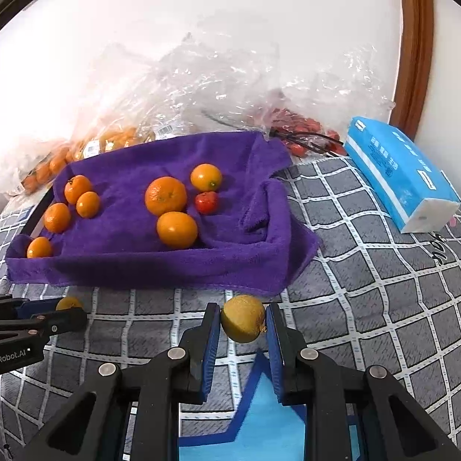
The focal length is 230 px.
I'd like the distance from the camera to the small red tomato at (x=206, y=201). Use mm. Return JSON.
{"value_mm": 213}
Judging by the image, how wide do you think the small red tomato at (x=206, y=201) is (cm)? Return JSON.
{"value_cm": 2.2}
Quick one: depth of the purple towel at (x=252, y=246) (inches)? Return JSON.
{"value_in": 6.1}
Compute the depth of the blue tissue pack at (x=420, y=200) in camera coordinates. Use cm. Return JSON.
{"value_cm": 15.8}
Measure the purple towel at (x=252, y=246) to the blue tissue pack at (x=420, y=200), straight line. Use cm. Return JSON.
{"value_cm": 16.2}
